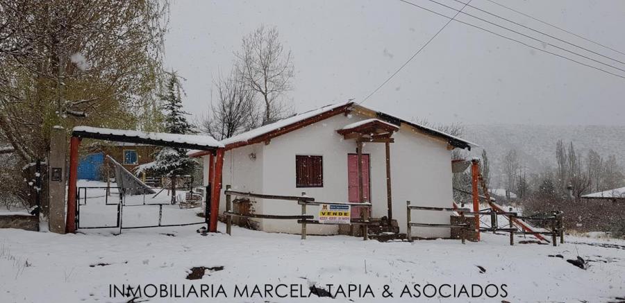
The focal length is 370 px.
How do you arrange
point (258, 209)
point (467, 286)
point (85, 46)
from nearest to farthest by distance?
point (467, 286)
point (85, 46)
point (258, 209)

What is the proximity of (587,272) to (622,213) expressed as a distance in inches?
723

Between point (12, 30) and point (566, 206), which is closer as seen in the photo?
point (12, 30)

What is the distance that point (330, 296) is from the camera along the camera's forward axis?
620cm

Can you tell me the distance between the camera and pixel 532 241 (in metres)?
12.8

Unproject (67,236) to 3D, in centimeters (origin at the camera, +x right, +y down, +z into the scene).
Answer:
(-532, 185, 812)

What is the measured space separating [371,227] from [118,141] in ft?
24.7

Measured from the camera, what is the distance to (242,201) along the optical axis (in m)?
12.2

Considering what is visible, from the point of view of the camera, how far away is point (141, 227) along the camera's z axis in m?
9.41

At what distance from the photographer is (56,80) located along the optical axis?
26.3 ft

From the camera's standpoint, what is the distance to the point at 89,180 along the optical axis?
109ft

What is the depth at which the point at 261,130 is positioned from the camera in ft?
42.3

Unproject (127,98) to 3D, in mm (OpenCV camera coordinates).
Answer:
(-4776, -1362, 9664)

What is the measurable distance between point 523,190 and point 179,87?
4751cm

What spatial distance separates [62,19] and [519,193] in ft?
166

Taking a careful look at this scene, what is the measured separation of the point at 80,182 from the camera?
98.6ft

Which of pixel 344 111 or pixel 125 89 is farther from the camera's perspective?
pixel 344 111

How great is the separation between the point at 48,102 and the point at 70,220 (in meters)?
2.66

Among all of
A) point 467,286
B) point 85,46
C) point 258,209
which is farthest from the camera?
point 258,209

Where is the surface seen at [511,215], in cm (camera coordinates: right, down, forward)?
(636, 206, 1197)

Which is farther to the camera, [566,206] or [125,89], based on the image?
[566,206]

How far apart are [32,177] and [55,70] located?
8.96ft

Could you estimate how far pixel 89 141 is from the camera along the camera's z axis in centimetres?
1098
